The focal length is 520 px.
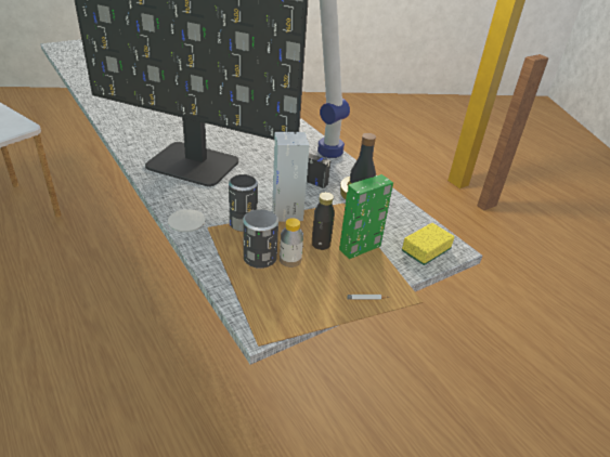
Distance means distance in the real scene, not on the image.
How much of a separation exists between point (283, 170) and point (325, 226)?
161 millimetres

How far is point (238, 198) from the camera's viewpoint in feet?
3.834

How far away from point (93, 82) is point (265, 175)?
530 mm

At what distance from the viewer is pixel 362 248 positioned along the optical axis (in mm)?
1180

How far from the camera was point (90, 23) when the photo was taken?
132.5cm

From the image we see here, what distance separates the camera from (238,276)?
3.622 feet

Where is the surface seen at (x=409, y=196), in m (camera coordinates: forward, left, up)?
(2.859, -0.568, 0.174)

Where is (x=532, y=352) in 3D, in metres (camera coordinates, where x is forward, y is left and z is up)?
(2.021, -0.881, -0.480)

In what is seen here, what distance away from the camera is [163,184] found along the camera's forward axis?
4.500 ft

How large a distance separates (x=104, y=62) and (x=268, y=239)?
70.5 centimetres

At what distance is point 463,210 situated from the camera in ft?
9.136

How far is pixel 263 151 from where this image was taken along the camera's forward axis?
61.15 inches

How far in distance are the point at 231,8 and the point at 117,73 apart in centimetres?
39.9

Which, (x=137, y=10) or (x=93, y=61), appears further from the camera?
(x=93, y=61)

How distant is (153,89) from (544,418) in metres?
1.637

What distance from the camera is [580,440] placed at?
172.7 centimetres

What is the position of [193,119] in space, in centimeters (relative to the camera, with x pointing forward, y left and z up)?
(137.4, 29.2, 28.5)

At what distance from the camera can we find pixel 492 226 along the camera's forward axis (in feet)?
8.800

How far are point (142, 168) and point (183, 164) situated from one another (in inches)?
4.36
